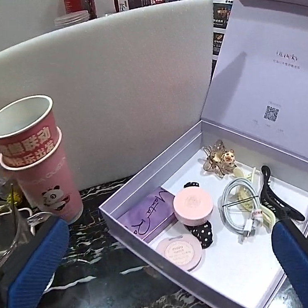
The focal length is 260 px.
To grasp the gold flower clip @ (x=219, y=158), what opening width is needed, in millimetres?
about 44 millimetres
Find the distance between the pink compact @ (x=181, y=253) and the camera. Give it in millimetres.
about 287 millimetres
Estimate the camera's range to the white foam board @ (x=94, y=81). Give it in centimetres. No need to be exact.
about 31 centimetres
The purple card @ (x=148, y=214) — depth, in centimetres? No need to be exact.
about 33 centimetres
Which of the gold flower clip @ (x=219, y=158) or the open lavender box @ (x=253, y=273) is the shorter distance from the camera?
the open lavender box
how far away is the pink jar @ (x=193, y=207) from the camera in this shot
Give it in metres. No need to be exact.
about 0.30 metres
